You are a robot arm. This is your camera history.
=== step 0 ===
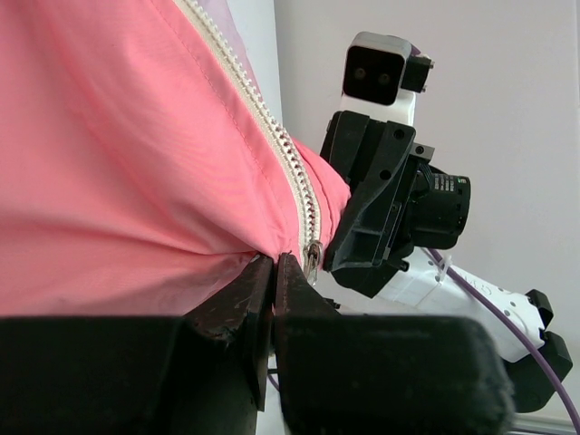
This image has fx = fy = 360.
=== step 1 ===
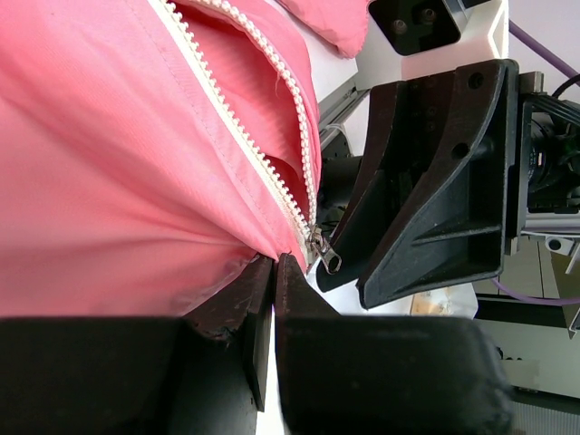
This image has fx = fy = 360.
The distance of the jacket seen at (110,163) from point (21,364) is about 118 millimeters.
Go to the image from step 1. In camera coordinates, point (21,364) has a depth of 31 millimeters.
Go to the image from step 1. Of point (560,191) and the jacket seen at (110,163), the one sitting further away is point (560,191).
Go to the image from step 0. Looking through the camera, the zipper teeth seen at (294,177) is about 147 millimeters away.
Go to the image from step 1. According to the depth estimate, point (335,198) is 455 millimeters from the camera.
